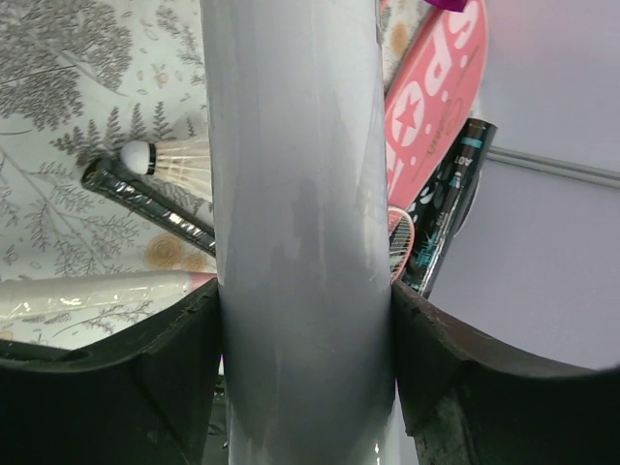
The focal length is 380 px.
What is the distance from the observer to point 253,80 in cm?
10.8

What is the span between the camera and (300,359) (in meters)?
0.110

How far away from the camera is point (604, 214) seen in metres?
0.824

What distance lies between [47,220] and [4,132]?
2.66 inches

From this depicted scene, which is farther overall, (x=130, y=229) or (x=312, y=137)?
(x=130, y=229)

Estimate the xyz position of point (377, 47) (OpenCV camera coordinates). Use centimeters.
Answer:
(2.1, -6.1, 12.2)

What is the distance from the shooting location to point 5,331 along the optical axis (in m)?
0.289

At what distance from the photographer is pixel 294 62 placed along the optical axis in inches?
4.20

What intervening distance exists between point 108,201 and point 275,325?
0.262 metres

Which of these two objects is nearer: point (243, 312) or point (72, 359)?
point (72, 359)

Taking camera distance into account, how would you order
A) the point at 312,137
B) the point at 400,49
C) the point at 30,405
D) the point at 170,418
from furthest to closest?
the point at 400,49 > the point at 312,137 > the point at 170,418 > the point at 30,405

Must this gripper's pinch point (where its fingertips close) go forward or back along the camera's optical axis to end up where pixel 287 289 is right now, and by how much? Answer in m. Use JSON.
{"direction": "back", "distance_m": 0.040}

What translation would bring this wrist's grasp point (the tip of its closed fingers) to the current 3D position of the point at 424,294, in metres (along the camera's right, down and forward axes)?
(0.239, 0.104, 0.641)

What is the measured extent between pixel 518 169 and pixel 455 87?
0.402 meters

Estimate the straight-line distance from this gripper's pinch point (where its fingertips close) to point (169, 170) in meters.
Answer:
0.209

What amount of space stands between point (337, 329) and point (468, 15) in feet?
2.189

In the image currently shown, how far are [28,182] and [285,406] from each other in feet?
0.864

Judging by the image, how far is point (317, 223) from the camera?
10.9 centimetres

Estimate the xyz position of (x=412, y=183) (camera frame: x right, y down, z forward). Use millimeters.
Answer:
(175, -91, 657)

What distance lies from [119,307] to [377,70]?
33.2 centimetres

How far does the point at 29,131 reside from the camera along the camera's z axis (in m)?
0.257

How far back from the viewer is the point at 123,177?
0.290 metres

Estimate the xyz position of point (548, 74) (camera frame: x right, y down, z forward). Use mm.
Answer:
(438, -299, 689)

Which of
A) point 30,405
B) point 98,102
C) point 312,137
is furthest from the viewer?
point 98,102

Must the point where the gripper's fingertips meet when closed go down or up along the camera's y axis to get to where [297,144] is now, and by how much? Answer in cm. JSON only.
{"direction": "up", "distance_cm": 4.5}

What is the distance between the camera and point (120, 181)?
0.289 metres

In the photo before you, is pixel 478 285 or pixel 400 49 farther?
pixel 478 285
